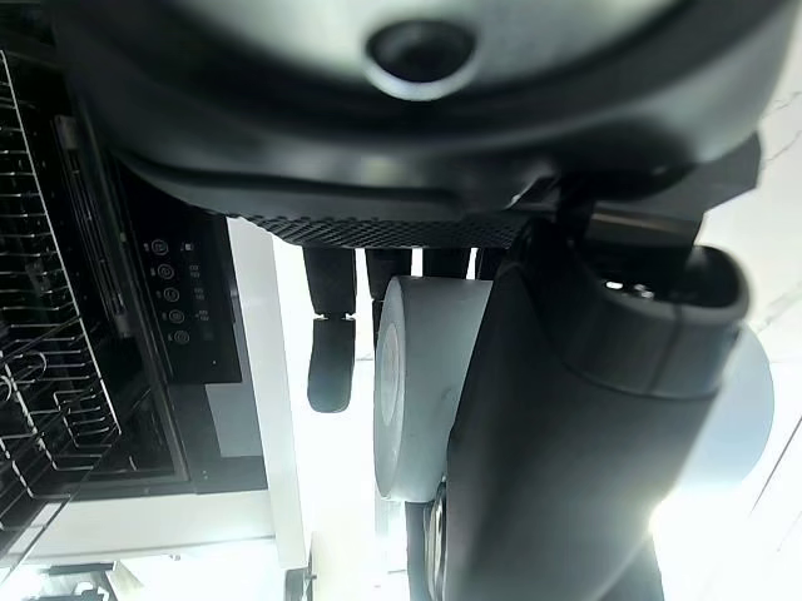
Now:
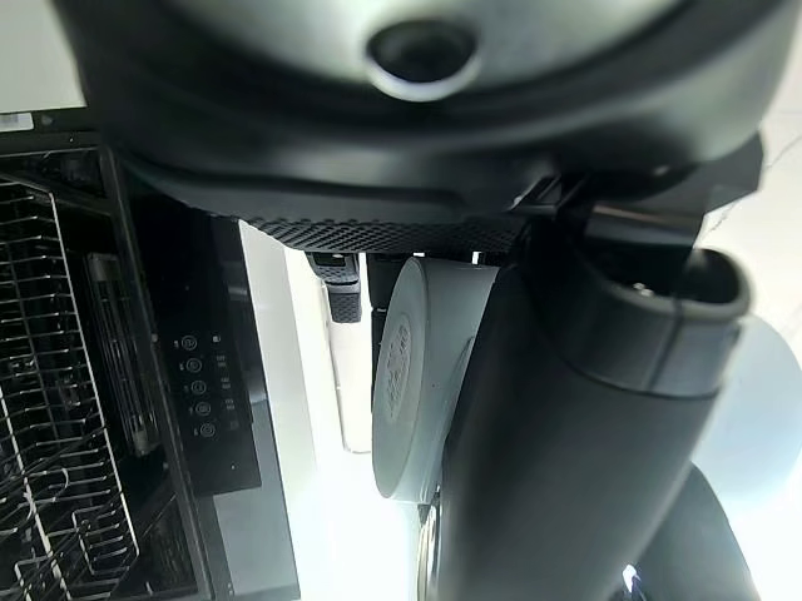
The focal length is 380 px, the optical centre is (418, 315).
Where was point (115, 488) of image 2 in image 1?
[95, 375]
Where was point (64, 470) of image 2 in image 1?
[41, 353]
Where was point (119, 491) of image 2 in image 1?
[99, 377]
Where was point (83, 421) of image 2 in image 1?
[57, 309]
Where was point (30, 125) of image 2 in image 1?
out of view
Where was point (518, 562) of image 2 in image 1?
on the gripper
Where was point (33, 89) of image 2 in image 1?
out of view
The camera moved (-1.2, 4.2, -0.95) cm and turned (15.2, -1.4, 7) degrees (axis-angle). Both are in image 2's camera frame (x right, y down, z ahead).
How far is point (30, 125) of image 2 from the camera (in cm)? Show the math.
Same point in image 1: out of view, so can't triangulate
Depth by eye ~ 36.9 cm
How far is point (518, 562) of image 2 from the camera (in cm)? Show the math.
Same point in image 1: it moves with the camera, so can't triangulate
Depth by eye ~ 7.3 cm
